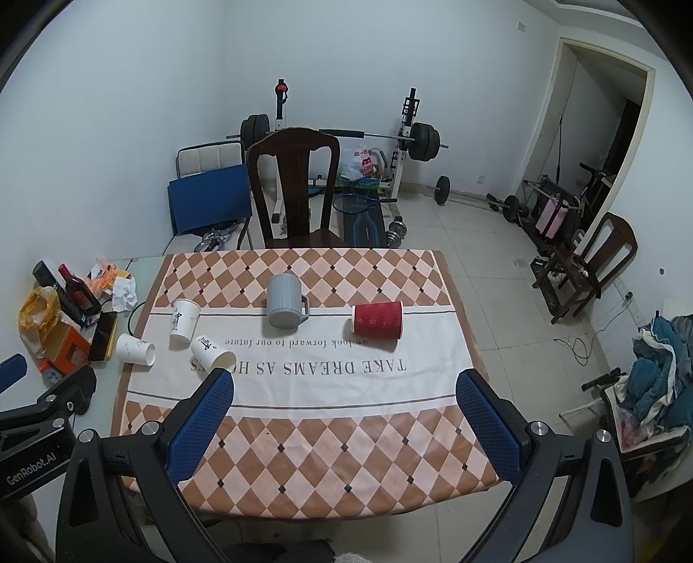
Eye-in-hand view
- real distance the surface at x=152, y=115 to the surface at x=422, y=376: 5ft
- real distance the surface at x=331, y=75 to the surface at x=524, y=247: 8ft
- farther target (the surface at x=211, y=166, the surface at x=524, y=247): The surface at x=524, y=247
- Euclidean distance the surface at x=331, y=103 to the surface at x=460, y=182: 5ft
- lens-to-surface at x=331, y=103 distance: 6ft
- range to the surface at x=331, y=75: 5ft
